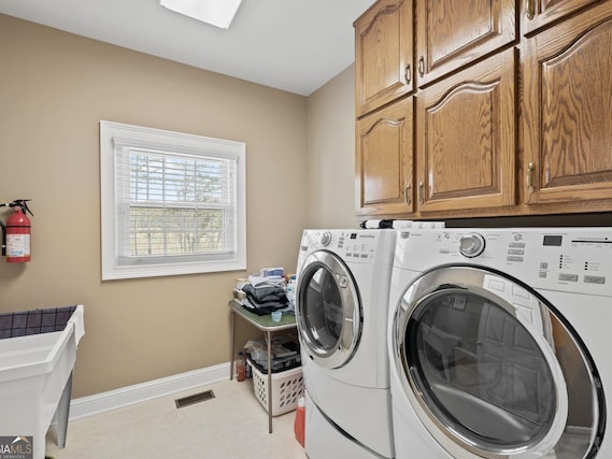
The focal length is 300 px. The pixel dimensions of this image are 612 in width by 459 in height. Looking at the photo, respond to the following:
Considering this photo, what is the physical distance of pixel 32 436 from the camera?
1.14 meters

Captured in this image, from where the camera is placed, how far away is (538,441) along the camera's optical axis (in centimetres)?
72

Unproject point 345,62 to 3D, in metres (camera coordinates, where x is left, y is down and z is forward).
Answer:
(-0.31, -1.31, 2.33)

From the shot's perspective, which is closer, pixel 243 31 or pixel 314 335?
pixel 314 335

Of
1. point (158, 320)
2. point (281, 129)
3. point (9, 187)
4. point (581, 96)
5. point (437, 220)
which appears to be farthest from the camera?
point (281, 129)

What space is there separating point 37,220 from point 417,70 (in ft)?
7.84

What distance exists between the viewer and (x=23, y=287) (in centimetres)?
187

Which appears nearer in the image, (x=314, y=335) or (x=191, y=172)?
(x=314, y=335)

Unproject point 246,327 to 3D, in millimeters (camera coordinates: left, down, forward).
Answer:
(521, 863, 2620)

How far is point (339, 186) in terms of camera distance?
2.50 metres

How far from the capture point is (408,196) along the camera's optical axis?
1.43m

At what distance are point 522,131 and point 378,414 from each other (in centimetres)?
116

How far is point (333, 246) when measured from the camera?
140 centimetres

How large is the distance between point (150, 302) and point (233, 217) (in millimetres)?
916

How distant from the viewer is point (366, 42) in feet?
5.59

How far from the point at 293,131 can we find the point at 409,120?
1.63 m

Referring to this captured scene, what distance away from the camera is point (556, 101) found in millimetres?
901

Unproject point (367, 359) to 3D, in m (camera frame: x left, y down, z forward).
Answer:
(-0.25, 0.53, 1.20)

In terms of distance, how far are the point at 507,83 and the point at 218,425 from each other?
234 cm

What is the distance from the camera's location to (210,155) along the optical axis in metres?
2.46

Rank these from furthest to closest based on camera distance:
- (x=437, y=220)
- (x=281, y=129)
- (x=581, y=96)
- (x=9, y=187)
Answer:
(x=281, y=129)
(x=9, y=187)
(x=437, y=220)
(x=581, y=96)

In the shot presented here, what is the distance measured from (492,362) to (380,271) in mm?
461

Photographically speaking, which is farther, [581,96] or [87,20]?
[87,20]
